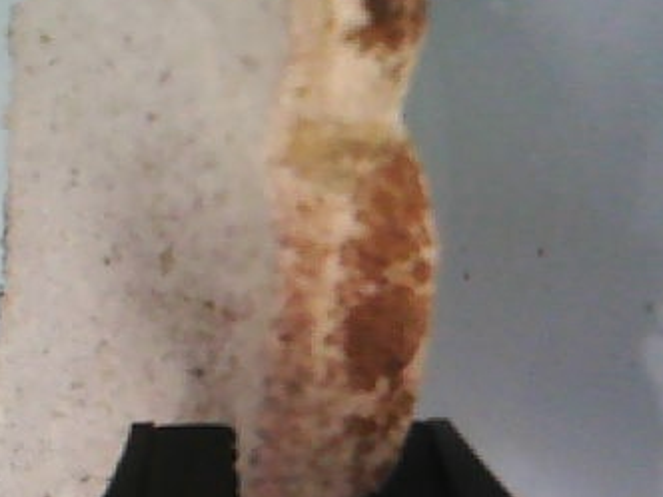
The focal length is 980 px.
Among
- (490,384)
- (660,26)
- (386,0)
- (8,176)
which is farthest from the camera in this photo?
(8,176)

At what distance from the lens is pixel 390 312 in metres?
0.10

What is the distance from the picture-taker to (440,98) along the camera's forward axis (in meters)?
0.14

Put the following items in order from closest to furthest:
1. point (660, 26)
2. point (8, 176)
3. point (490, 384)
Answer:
1. point (660, 26)
2. point (490, 384)
3. point (8, 176)

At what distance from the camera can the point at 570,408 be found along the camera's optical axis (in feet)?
0.45

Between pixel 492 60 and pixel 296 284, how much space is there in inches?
2.09

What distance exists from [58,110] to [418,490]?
0.08 m

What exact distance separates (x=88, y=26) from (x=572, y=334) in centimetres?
7.8

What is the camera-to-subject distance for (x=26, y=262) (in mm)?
166

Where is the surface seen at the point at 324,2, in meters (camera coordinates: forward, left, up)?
(0.088, 0.001, 0.022)

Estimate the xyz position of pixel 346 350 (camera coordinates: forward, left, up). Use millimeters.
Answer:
(99, -1, -10)

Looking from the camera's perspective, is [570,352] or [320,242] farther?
[570,352]

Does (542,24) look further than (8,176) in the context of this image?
No

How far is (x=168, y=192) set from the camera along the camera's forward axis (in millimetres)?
122

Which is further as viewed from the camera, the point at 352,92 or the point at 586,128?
the point at 586,128

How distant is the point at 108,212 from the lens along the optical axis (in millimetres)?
138

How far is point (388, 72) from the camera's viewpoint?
9.1 centimetres

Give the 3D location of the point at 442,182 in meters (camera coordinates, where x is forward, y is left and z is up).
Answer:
(0.143, -0.016, 0.010)

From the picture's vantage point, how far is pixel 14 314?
0.17 metres

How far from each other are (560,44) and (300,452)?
0.06 meters

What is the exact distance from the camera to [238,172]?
4.21 inches

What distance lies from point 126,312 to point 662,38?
3.18 inches

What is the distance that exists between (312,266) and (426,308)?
0.01 m
